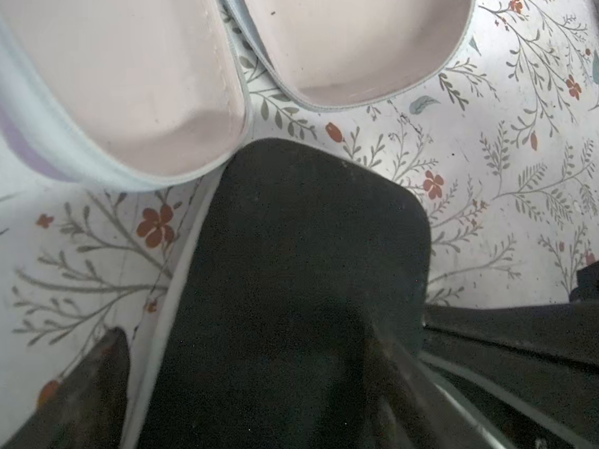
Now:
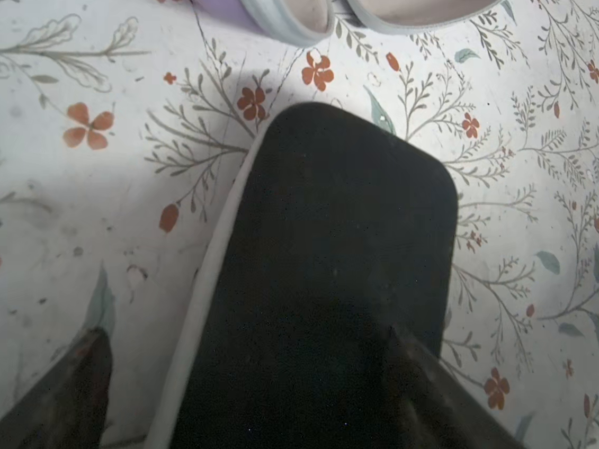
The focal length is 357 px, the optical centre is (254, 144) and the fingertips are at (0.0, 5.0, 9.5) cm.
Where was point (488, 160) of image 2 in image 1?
[457, 220]
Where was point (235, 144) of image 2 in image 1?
[136, 282]
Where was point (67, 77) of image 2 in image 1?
out of view
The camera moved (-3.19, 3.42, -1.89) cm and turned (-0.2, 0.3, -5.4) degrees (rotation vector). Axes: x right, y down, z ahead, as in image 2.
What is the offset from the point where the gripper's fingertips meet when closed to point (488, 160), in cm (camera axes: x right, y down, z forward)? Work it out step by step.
Same point in image 1: (457, 220)
Lens distortion: small
Corrected for the turn = (457, 220) rotated by (0.2, -0.3, 5.4) degrees = (446, 237)
Shift in y = 237 − 160 = 77 px
Pixels from centre = 237 − 144 = 93 px
Depth = (focal length × move down − pixels from centre × move ahead) / shift = (357 × 3.42 − 93 × (-1.89)) / 77 = (1220.94 − (-175.77)) / 77 = 1396.71 / 77 = 18.1 cm
Right of the camera = (x − centre x) × depth / focal length = (488 − 254) × 18.1 / 357 = 11.9 cm
Down from the camera = (y − centre y) × depth / focal length = (160 − 144) × 18.1 / 357 = 0.8 cm
From the fingertips = (right, down, depth) − fingertips = (11.9, 0.8, 18.1) − (0.0, 5.0, 9.5) = (11.9, -4.2, 8.6) cm
Between the fingers? no
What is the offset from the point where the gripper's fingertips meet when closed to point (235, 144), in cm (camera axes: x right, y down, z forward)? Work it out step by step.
Same point in image 1: (136, 282)
Lens distortion: small
Corrected for the turn = (136, 282) rotated by (0.2, -0.3, 5.4) degrees = (122, 269)
Shift in y = 269 − 144 = 125 px
Pixels from centre = 269 − 144 = 125 px
Depth = (focal length × move down − pixels from centre × move ahead) / shift = (357 × 3.42 − 125 × (-1.89)) / 125 = (1220.94 − (-236.25)) / 125 = 1457.19 / 125 = 11.7 cm
Right of the camera = (x − centre x) × depth / focal length = (235 − 254) × 11.7 / 357 = -0.6 cm
Down from the camera = (y − centre y) × depth / focal length = (144 − 144) × 11.7 / 357 = 0.0 cm
From the fingertips = (right, down, depth) − fingertips = (-0.6, 0.0, 11.7) − (0.0, 5.0, 9.5) = (-0.6, -5.0, 2.2) cm
Between the fingers? no
